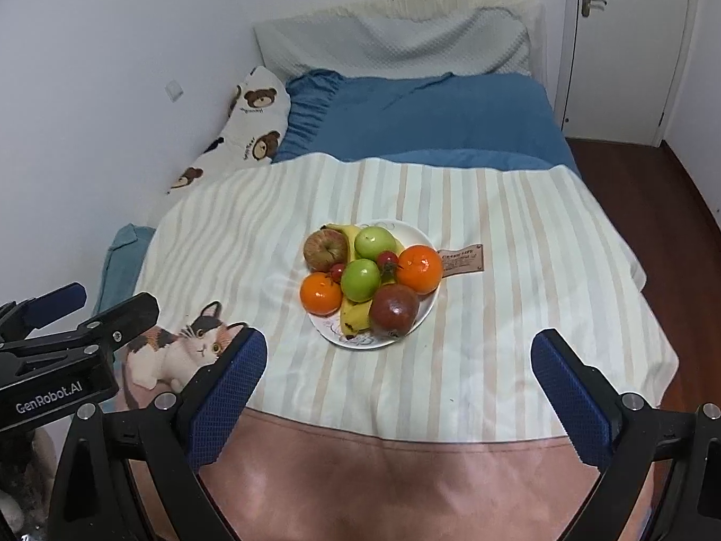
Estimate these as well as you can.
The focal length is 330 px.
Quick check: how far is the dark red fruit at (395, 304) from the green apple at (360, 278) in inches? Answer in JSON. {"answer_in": 2.5}
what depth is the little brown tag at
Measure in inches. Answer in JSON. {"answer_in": 17.5}
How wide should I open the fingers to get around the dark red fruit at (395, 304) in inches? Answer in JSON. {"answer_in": 2.1}
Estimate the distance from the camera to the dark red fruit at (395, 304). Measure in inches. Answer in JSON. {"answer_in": 14.5}
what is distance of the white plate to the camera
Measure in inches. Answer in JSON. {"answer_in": 19.1}
